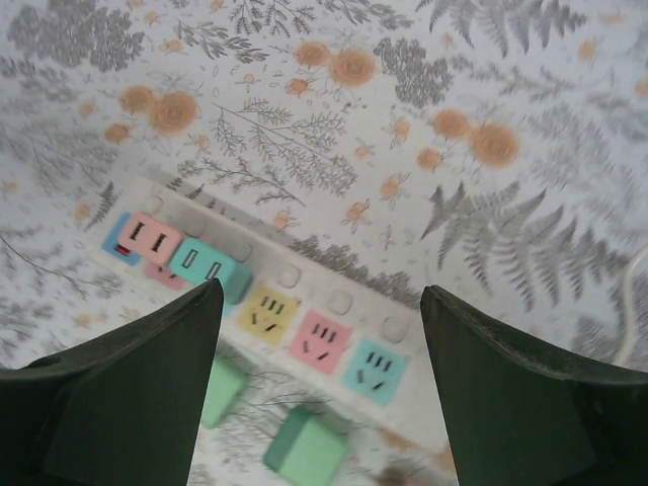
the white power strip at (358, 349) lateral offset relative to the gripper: right by 2.4 centimetres
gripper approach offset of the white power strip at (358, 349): 3.7 centimetres
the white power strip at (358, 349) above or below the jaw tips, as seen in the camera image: below
